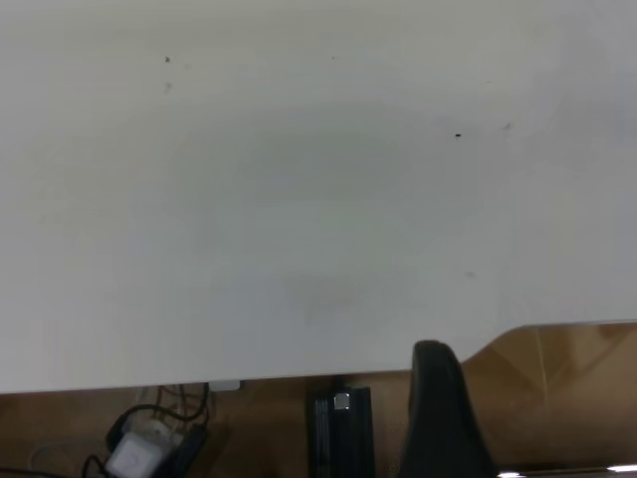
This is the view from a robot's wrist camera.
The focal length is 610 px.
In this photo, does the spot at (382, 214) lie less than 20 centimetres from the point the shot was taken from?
nope
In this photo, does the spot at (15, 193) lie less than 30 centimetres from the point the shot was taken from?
nope
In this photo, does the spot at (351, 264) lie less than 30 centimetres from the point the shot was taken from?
nope
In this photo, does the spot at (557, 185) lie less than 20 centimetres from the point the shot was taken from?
nope
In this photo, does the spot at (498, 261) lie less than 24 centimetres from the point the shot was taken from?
nope
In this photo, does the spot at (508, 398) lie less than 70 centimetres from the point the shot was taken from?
nope
